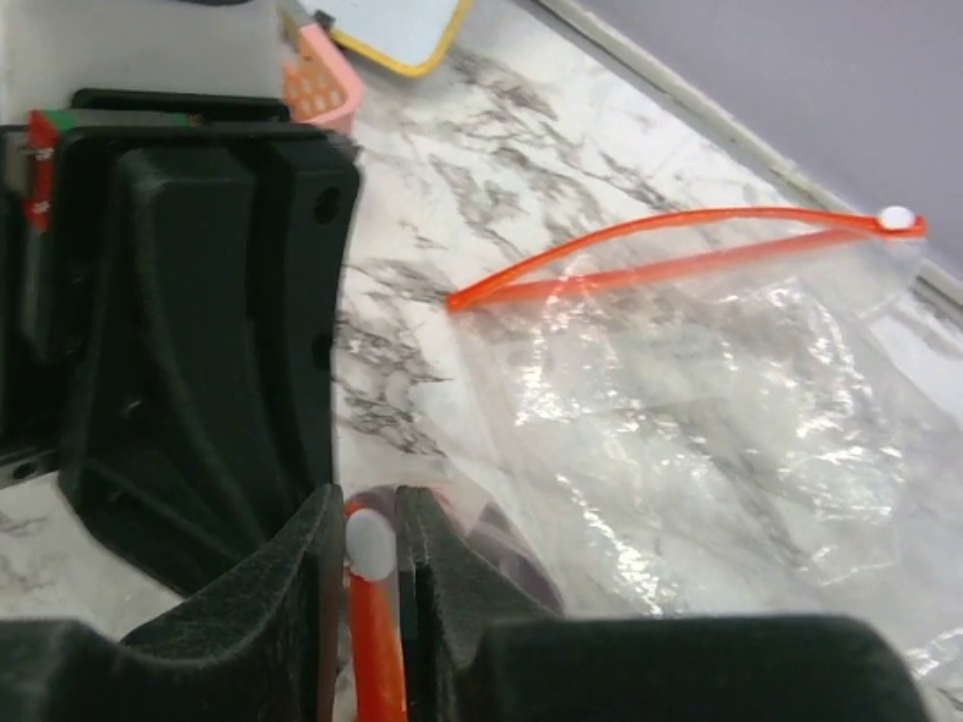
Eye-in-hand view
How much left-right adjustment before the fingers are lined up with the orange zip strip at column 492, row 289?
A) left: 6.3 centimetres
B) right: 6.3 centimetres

B

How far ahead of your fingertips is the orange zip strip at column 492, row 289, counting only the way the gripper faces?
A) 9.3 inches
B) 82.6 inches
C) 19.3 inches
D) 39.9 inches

A

